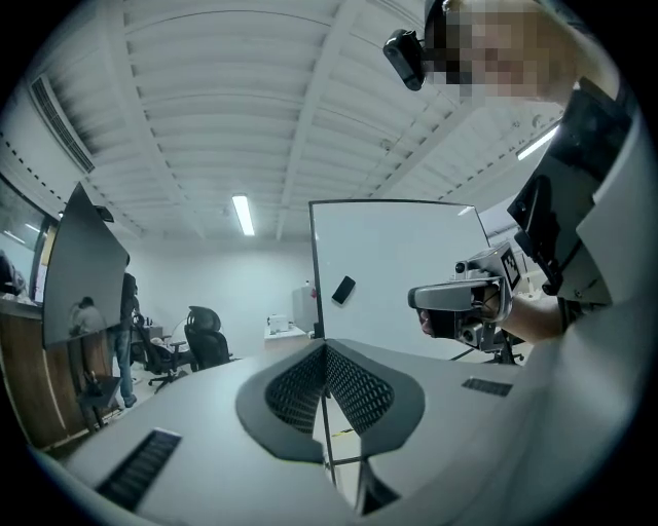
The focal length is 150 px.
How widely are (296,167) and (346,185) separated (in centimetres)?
96.1

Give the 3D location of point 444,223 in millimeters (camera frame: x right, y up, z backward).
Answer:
(716, 218, -791)

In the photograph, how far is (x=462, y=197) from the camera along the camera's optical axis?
2549mm

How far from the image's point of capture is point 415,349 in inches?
23.29

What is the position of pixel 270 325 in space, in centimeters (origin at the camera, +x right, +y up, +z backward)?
(-91.5, -109.5, -238.2)

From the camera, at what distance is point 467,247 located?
2.506 ft

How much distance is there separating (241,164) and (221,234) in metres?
2.12

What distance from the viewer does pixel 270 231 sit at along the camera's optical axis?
3.54m

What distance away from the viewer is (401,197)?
2781 mm

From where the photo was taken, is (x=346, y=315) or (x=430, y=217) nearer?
(x=346, y=315)

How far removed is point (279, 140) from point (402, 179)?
5.812 ft

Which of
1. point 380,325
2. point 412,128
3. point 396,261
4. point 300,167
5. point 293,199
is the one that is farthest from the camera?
point 293,199

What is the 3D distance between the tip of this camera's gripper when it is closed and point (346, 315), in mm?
543

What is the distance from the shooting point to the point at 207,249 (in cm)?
301.1

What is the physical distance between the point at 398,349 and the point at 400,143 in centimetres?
222.5

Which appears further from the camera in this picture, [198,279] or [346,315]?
[198,279]

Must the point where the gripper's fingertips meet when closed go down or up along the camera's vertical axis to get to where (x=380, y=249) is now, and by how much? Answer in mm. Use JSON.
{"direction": "up", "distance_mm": 102}

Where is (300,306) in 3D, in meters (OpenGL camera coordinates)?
(-0.509, -0.953, -3.017)

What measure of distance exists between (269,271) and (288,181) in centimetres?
212.1

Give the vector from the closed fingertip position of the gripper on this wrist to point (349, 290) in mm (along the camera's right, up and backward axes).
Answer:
(84, -71, -502)

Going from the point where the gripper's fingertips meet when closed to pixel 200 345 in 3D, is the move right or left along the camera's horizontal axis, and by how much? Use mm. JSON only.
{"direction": "left", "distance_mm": 860}

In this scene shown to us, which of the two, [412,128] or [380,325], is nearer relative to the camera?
[380,325]

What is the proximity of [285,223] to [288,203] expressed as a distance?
0.96 m

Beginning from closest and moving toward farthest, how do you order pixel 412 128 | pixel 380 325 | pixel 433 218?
pixel 380 325
pixel 433 218
pixel 412 128

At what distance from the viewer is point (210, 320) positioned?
0.83 m

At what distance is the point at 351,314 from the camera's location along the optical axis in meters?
0.62

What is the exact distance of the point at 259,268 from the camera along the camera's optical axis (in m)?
3.32
